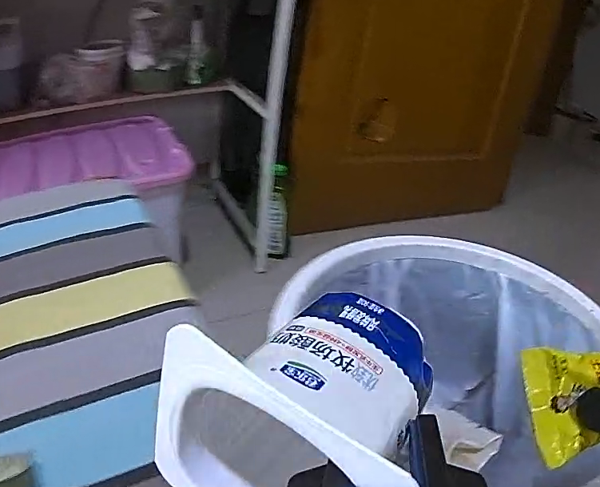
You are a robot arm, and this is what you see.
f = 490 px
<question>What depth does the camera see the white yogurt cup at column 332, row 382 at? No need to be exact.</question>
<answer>Roughly 11 cm.</answer>
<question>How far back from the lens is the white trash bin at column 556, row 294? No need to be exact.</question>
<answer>Maybe 34 cm.</answer>
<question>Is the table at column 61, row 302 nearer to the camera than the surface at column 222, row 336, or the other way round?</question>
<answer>Looks like the table at column 61, row 302.</answer>
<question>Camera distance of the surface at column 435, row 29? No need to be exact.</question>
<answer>That's 117 cm.</answer>
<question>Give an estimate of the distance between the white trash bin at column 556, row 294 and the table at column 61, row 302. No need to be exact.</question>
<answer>It's about 35 cm.</answer>
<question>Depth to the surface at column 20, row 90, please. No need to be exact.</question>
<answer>Roughly 98 cm from the viewpoint.</answer>
